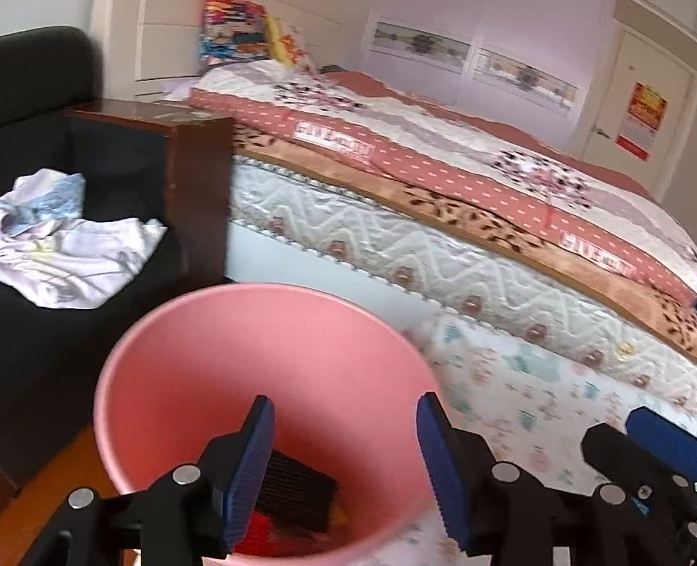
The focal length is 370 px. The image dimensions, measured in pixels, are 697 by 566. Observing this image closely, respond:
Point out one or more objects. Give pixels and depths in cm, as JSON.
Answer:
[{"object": "pink bin", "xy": [206, 371], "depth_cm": 29.4}]

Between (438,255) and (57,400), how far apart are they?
77.2 cm

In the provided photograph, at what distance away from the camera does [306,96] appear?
908 mm

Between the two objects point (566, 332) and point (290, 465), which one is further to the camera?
point (566, 332)

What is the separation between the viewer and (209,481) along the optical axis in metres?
0.073

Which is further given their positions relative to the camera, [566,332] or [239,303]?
[566,332]

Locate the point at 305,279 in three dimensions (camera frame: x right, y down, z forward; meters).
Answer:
(-0.100, -0.010, 0.877)

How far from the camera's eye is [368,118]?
2.718ft

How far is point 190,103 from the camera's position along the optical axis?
0.924 metres

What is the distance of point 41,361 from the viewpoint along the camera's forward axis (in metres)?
0.409

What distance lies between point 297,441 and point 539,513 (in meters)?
0.337

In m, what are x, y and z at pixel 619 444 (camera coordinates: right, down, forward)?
(0.105, 0.060, 0.105)

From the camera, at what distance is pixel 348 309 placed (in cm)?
30.5

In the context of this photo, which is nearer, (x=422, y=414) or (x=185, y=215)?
(x=422, y=414)

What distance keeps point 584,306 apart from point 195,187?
32.63 inches

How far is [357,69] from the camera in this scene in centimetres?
269.2

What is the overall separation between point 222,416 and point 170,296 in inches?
17.93

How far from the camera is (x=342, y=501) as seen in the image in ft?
1.062
